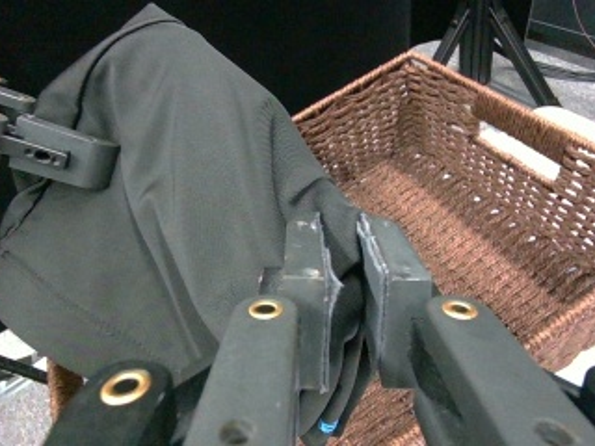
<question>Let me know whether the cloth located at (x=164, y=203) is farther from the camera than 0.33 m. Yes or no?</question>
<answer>no</answer>
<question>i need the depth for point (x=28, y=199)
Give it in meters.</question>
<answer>Somewhere near 0.192 m.</answer>
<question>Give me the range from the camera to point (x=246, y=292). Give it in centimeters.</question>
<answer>It's roughly 12.9 cm from the lens.</answer>
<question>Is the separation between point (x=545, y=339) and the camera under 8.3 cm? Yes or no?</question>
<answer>no</answer>
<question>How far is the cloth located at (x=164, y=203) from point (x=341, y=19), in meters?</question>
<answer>Around 1.117 m, point to point.</answer>
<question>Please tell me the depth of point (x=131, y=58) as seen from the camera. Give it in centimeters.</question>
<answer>Roughly 18.0 cm.</answer>
